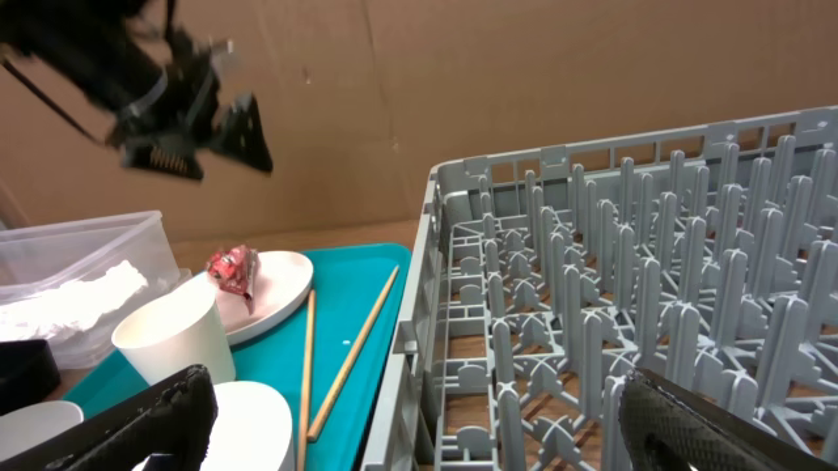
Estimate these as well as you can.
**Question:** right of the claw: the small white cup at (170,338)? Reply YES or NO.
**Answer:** NO

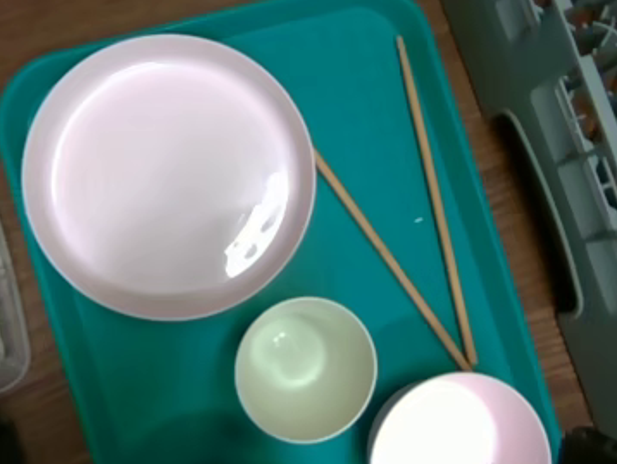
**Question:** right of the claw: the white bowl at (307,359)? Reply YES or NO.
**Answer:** YES

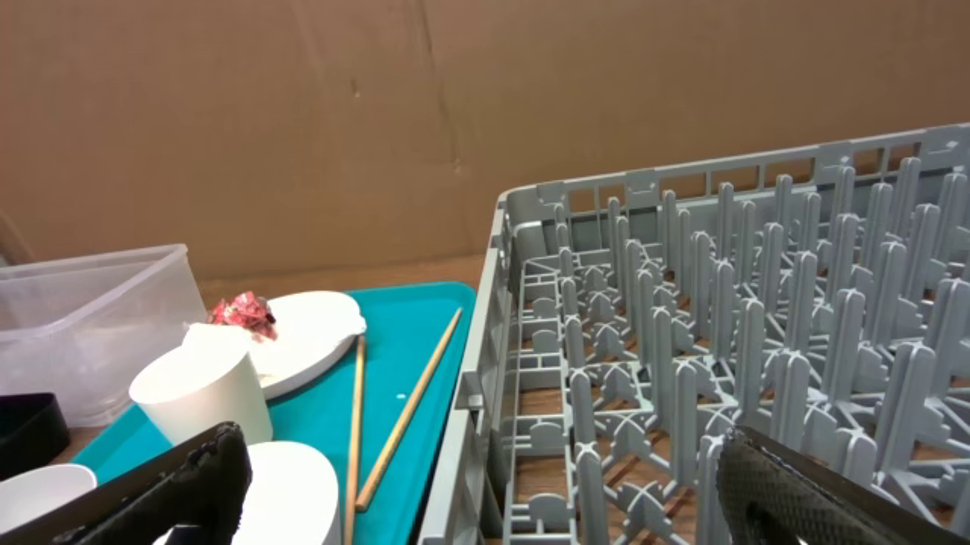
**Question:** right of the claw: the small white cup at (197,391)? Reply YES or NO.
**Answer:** NO

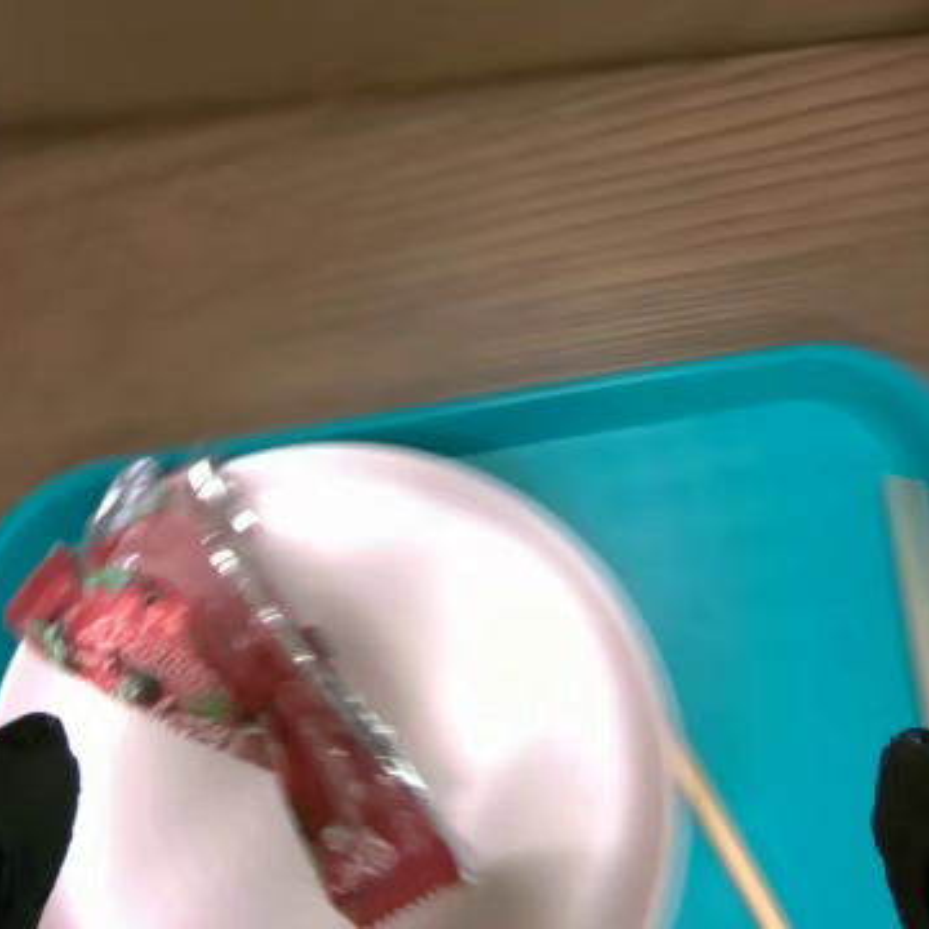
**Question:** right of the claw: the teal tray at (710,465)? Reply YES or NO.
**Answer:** YES

